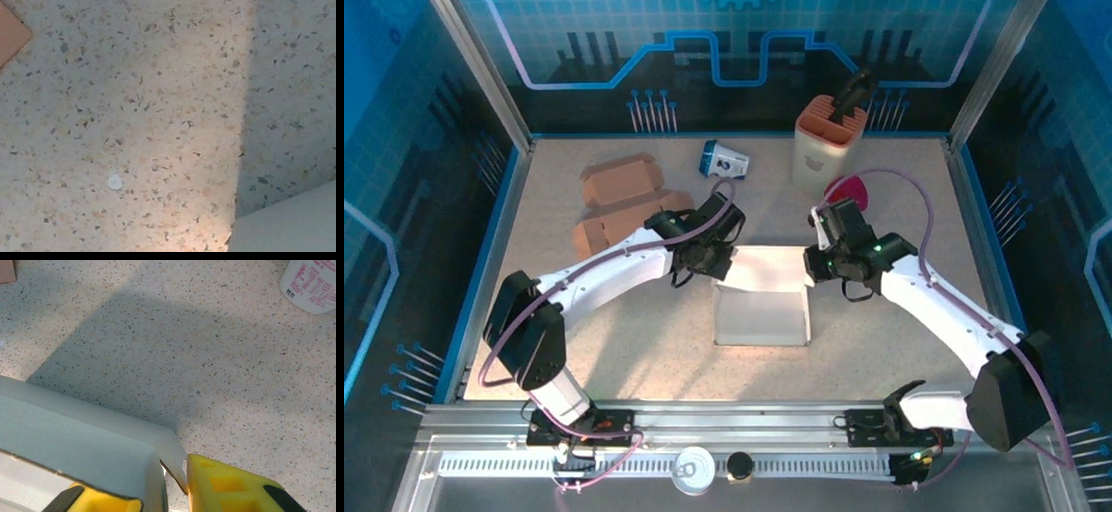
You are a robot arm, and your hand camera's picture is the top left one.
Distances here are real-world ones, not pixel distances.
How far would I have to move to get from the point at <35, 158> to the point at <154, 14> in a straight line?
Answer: 9.3 centimeters
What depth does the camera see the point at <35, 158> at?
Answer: 22.9 centimeters
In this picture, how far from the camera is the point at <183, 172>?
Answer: 21.7 centimeters
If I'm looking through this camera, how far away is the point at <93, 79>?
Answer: 22.5 centimeters
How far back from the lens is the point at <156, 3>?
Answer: 22.1 centimeters
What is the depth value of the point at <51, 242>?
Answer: 22.6 centimeters
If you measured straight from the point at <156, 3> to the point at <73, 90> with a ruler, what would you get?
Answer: 6.0 centimeters
